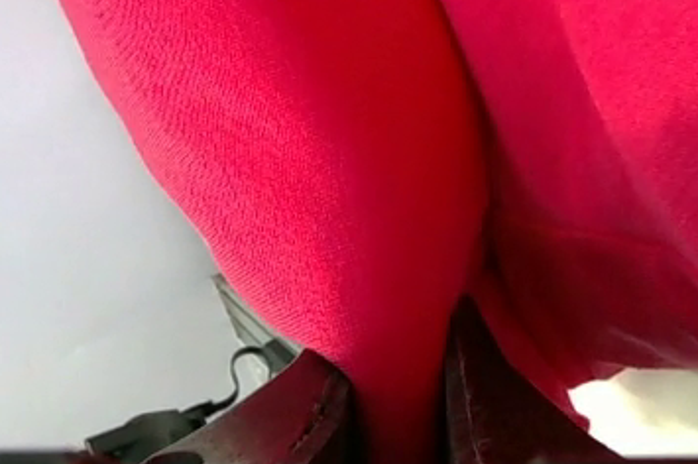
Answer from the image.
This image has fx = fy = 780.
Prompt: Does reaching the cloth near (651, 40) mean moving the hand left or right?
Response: I'm going with right.

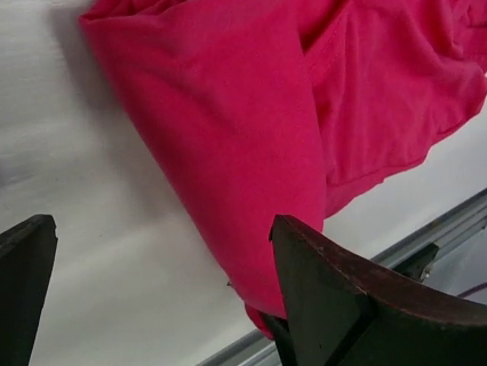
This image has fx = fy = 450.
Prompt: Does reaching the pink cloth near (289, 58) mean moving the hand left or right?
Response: I'm going with right.

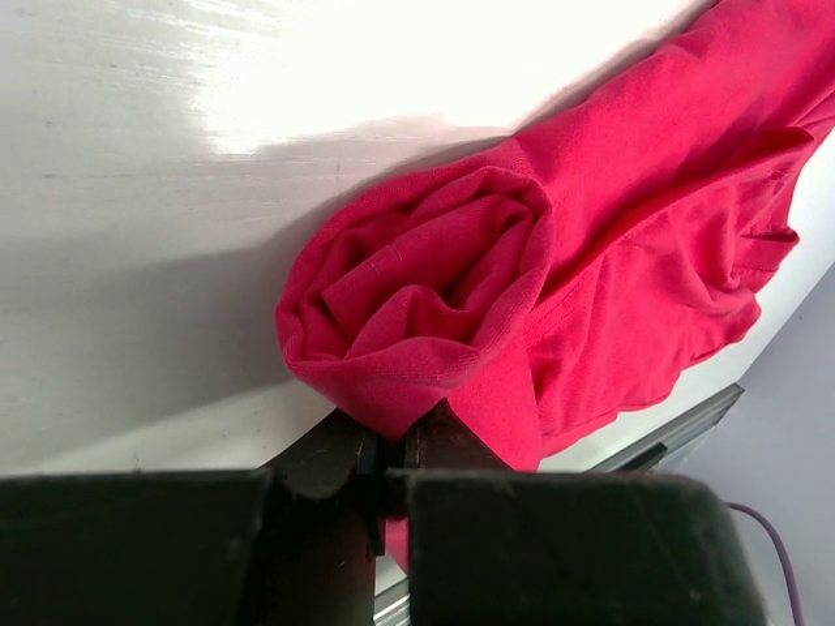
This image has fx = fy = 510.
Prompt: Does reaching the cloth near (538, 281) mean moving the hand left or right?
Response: I'm going with right.

